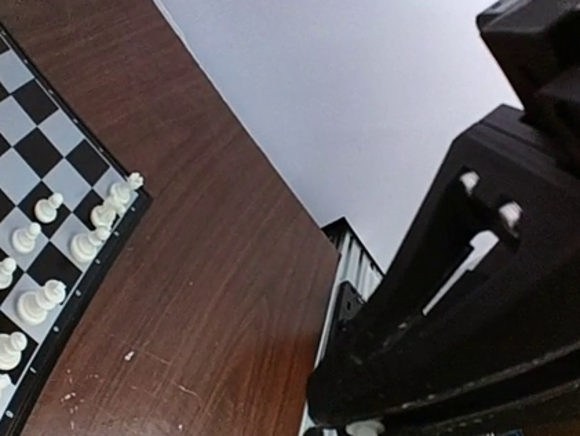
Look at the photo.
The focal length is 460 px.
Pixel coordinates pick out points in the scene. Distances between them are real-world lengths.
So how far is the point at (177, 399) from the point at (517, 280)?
roughly 31.4 cm
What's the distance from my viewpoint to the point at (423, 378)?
roughly 8.1 cm
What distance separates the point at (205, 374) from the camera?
roughly 36.3 cm
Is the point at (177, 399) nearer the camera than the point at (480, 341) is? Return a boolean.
false
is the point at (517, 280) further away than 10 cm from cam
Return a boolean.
false
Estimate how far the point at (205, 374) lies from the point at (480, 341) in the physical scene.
roughly 32.6 cm
